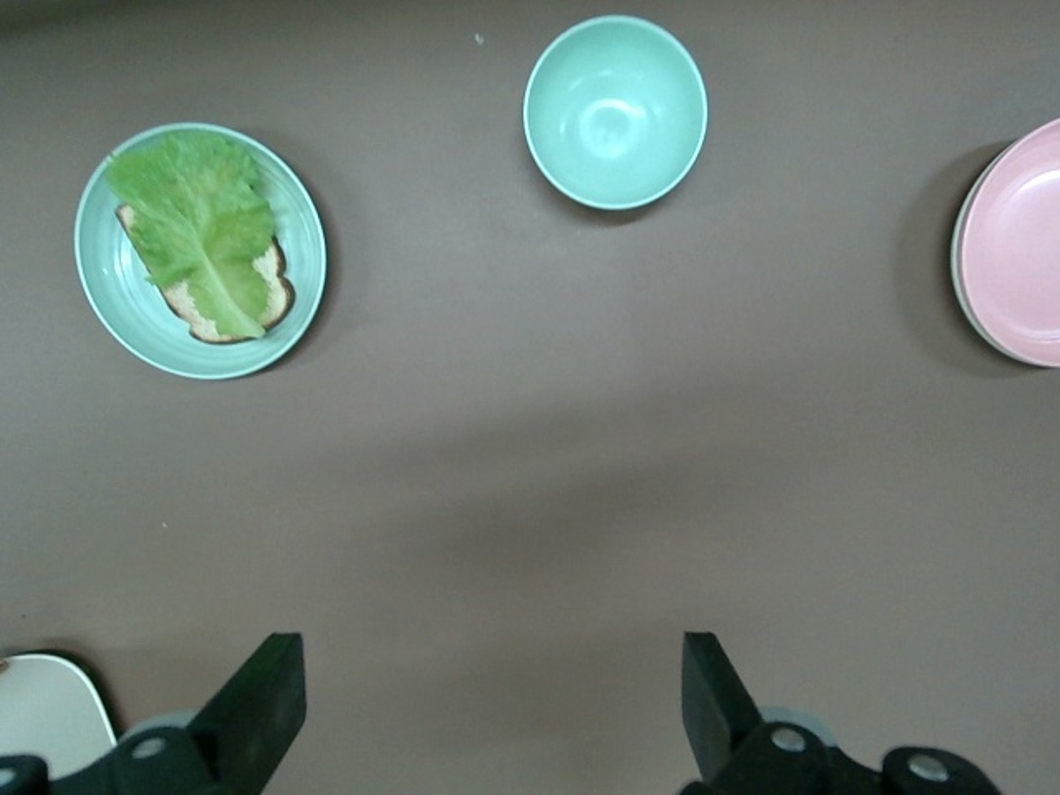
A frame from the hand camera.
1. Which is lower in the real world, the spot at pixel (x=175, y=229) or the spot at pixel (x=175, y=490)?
The spot at pixel (x=175, y=490).
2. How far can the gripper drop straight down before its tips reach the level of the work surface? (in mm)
Around 394 millimetres.
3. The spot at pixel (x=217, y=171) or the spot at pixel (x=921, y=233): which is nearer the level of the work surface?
The spot at pixel (x=921, y=233).
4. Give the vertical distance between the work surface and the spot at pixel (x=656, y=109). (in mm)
Around 20 millimetres.
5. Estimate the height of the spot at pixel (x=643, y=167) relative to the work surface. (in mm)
Around 19 millimetres.
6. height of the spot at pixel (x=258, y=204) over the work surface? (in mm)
Around 25 millimetres.
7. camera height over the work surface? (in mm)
Around 548 millimetres.
